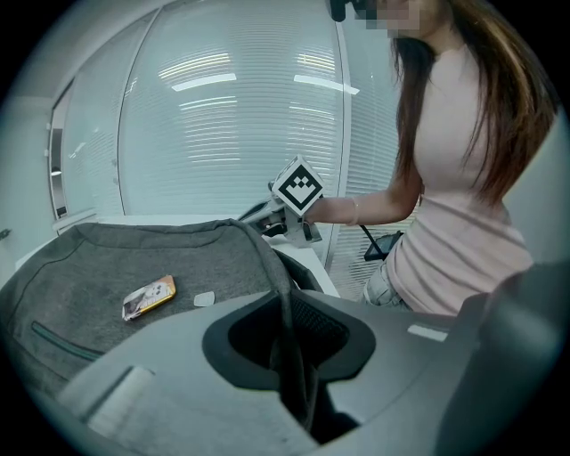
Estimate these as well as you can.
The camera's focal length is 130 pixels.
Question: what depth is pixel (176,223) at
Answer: Somewhere near 15.9 in.

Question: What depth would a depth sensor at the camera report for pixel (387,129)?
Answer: Approximately 18.7 in.

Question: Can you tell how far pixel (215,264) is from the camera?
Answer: Somewhere near 6.2 in.

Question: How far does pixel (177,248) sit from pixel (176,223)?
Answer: The distance is about 12.1 in.

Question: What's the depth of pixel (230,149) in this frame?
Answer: Around 18.2 in.

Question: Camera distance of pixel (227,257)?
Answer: It's roughly 6.6 in from the lens.

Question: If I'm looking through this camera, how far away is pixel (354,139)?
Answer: Maybe 19.2 in.

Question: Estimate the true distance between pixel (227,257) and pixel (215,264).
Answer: Somewhere around 0.7 in.

